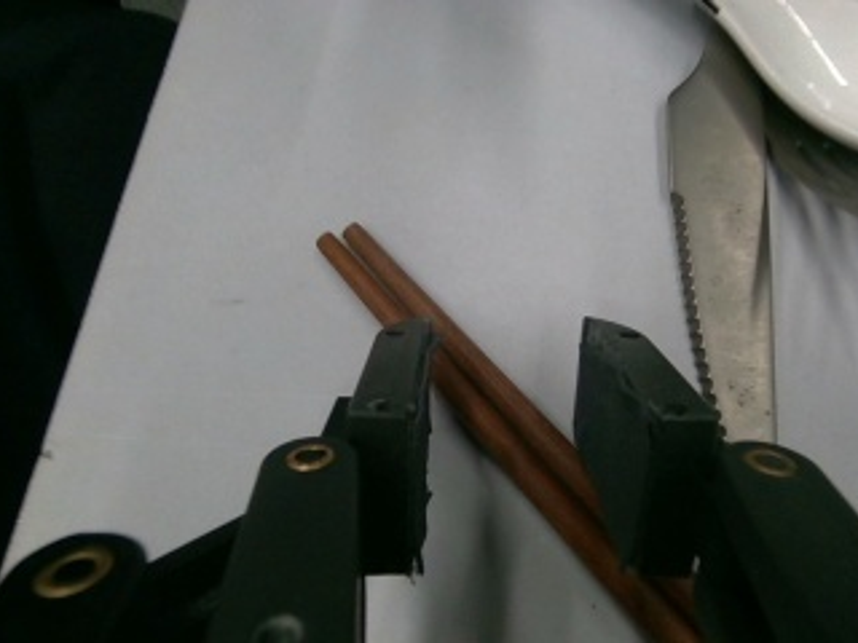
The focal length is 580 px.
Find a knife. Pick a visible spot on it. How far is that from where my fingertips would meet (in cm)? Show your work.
Where the fingertips would meet: at (493, 366), depth ≈ 11.2 cm
Knife: at (717, 154), depth ≈ 12.4 cm
Ahead = object depth - fingertip depth = 12.4 - 11.2 = 1.2 cm
Right of the fingertips ≈ 4.9 cm
Down from the fingertips ≈ -4.5 cm
Total distance = √(ahead² + right² + down²) = √(1.2² + 4.9² + (-4.5)²) = 6.8 cm
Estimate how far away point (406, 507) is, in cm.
6.9
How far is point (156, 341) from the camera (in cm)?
11.5
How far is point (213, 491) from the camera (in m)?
0.105
